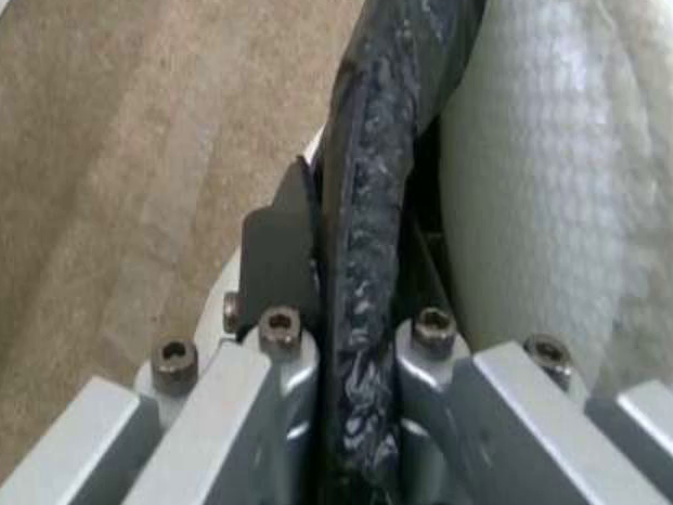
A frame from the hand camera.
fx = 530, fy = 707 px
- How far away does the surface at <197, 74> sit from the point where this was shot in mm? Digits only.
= 592
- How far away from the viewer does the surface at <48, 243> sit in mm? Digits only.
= 460
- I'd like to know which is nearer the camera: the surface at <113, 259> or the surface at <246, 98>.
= surface at <113, 259>
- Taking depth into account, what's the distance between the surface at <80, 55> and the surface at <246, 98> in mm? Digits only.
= 187
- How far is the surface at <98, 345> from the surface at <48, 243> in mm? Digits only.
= 85
